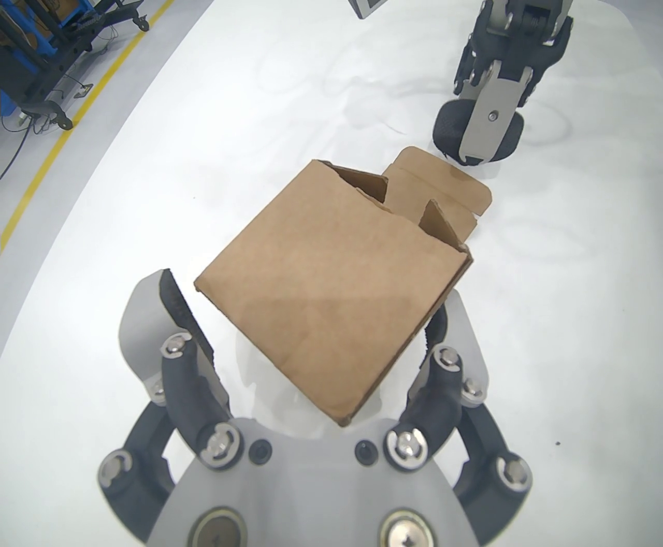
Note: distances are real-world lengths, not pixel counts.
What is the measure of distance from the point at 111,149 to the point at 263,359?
0.286 meters

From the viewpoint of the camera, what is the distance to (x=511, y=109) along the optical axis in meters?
0.135

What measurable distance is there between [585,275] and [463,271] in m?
0.152

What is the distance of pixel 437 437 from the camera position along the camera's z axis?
6.1 cm

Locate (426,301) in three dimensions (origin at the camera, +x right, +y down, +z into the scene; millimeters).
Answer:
(40, 9, 89)

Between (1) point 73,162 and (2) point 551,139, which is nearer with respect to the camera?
(2) point 551,139

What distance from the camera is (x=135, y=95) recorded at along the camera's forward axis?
4.384 feet

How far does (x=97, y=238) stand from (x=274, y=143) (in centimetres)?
18.5

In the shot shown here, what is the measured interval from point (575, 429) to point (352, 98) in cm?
31.2

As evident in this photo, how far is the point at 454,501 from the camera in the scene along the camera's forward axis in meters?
0.048

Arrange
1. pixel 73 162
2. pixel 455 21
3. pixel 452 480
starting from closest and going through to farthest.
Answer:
pixel 452 480 → pixel 455 21 → pixel 73 162

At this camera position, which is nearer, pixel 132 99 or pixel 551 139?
pixel 551 139

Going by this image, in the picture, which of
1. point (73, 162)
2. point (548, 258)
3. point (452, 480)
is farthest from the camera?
point (73, 162)

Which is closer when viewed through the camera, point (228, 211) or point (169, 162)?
point (228, 211)

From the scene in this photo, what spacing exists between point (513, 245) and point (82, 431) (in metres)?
0.336

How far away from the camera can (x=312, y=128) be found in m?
0.231

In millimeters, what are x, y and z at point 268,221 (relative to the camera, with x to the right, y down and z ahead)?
(-21, -24, 107)

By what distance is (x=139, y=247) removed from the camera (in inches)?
8.22

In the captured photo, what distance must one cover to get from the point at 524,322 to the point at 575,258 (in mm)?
68

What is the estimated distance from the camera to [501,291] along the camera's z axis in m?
0.166

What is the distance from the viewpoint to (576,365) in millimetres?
146

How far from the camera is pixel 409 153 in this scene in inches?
7.75

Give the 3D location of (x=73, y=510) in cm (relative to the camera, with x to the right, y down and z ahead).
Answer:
(-16.2, 15.4, 13.9)
